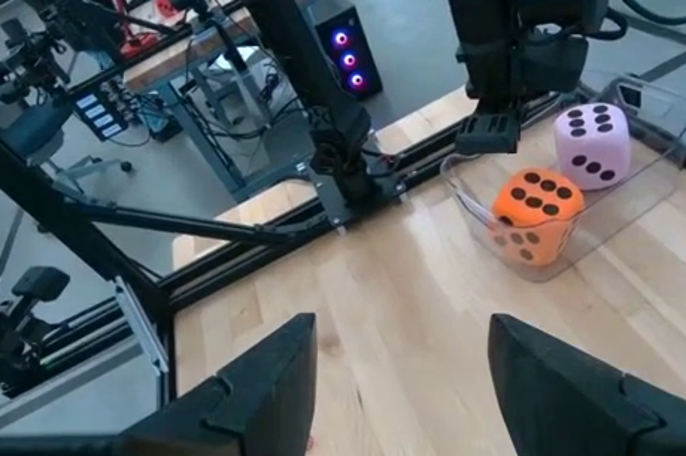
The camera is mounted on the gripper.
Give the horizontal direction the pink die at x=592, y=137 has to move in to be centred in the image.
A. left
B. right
A. left

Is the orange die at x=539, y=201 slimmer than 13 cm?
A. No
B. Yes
B. Yes

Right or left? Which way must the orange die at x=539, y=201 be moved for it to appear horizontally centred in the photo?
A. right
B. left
B. left

